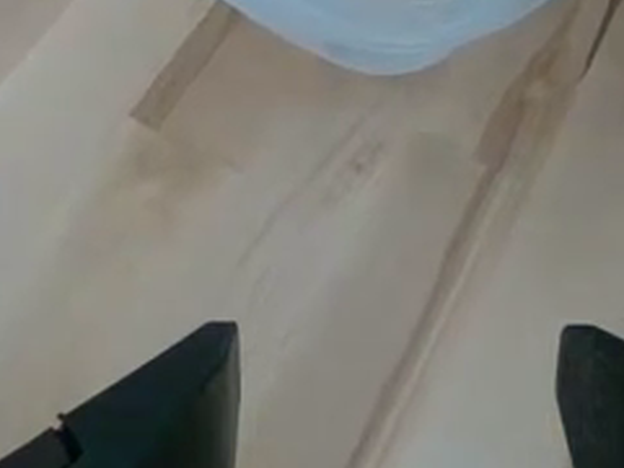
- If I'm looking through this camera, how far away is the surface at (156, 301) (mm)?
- That's 257 millimetres.
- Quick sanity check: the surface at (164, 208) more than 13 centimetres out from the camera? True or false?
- True
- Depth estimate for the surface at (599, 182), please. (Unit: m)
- 0.283 metres, roughly.
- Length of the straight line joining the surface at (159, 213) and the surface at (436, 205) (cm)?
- approx 9.0 centimetres
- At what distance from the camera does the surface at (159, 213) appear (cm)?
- Roughly 26.8 centimetres.
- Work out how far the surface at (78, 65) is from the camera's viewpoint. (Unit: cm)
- About 28.9 centimetres from the camera.
